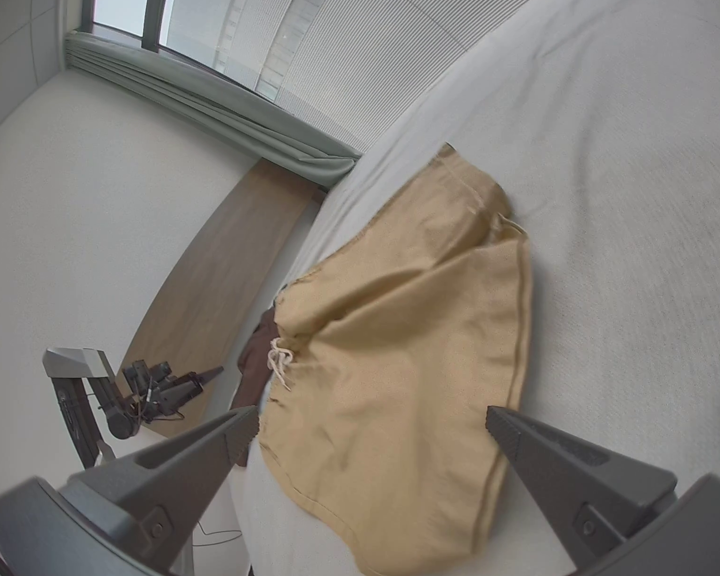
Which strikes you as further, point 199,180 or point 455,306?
point 199,180

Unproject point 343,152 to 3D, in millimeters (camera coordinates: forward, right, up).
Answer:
(1208, -95, 729)

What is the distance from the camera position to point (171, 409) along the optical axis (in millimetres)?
342

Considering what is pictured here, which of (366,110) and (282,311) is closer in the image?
(282,311)

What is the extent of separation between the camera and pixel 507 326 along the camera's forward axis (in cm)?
12.1

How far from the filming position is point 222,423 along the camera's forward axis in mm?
74

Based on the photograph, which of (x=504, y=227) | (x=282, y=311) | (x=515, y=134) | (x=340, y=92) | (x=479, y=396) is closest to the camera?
(x=479, y=396)

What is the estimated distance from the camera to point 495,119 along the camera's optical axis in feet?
0.817

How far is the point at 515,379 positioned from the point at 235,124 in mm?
1539

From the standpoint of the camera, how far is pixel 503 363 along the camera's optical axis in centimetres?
11.7

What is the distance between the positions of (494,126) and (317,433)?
1.360 ft

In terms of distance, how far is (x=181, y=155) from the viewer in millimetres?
1100

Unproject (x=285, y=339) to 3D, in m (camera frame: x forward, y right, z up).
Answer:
(0.448, -0.142, -0.097)

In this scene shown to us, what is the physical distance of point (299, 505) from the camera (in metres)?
0.194

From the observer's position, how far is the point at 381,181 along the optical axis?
1.853 ft

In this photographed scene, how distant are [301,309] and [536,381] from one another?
0.355 m

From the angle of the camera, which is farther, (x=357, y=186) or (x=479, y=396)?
(x=357, y=186)

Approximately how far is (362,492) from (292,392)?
0.810 feet

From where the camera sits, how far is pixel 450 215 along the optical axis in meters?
0.228

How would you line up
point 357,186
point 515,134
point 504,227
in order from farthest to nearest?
point 357,186, point 515,134, point 504,227

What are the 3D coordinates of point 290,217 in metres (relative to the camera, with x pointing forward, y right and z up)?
(1.288, -0.383, 0.385)

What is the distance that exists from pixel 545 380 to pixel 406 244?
192mm

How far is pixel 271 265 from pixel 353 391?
1050mm
